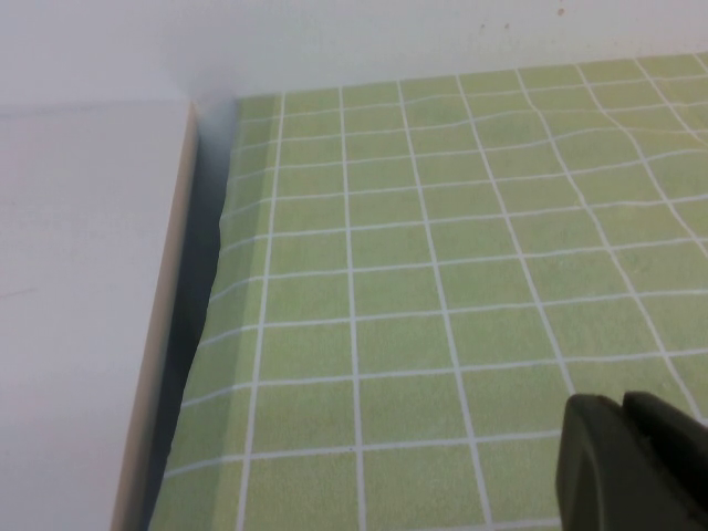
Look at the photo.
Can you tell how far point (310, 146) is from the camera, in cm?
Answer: 52.6 cm
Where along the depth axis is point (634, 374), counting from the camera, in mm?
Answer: 328 mm
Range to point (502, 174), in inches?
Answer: 18.7 in
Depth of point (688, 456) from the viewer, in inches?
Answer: 3.5 in
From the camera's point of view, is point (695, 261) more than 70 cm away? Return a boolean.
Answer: False
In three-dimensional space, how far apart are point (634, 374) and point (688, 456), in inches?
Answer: 10.2 in
